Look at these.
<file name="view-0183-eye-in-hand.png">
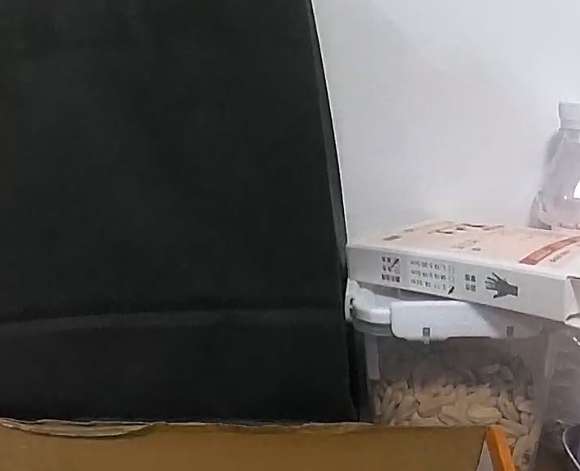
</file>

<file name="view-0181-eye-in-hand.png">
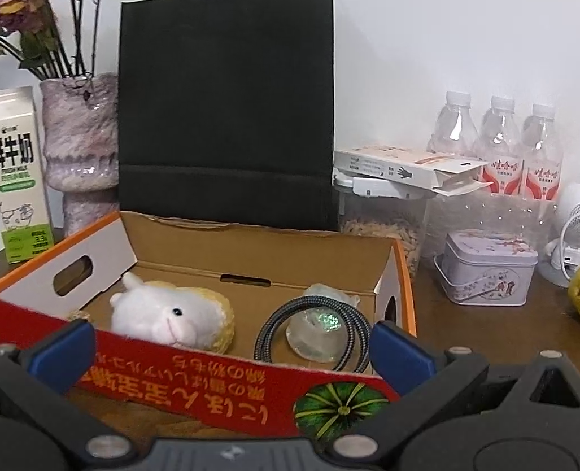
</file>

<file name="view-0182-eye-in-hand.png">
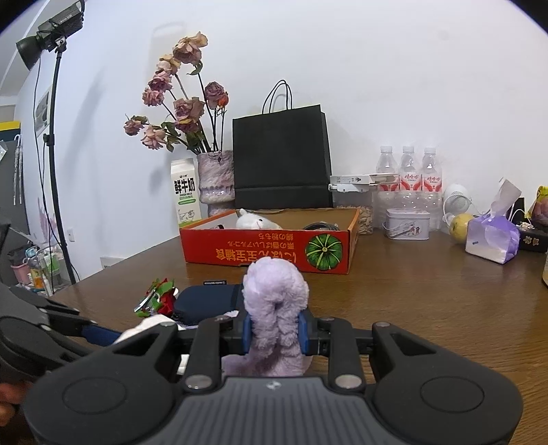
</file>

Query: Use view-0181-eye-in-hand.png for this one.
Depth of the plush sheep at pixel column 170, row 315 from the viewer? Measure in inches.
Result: Close to 10 in.
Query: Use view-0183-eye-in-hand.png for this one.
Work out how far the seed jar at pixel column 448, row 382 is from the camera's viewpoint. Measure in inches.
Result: It's 12 in away.
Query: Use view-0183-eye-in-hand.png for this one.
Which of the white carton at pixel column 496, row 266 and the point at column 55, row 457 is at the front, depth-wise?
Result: The white carton at pixel column 496, row 266 is closer to the camera.
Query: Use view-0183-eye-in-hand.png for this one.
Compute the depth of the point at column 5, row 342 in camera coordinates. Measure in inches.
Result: Roughly 13 in.
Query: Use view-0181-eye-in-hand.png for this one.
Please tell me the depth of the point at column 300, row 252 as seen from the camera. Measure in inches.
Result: 18 in or so.
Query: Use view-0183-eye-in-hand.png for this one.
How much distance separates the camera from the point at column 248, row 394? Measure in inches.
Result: The depth is 12 in.
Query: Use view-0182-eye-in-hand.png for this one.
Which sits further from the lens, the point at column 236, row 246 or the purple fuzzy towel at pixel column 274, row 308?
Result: the point at column 236, row 246
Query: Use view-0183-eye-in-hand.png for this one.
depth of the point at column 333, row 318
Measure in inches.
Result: That's 11 in.
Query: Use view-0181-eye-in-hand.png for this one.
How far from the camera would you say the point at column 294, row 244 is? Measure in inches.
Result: I'd say 18 in.
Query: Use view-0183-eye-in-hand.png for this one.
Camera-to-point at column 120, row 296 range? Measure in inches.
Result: It's about 12 in away.
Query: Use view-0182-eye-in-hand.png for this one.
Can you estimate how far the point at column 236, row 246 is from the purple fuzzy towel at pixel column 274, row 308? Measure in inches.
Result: They're about 13 in apart.
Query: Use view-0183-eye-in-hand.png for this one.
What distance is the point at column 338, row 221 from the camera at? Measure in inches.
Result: Close to 11 in.
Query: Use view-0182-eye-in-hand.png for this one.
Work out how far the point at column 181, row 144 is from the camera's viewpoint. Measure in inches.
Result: Estimated at 33 in.
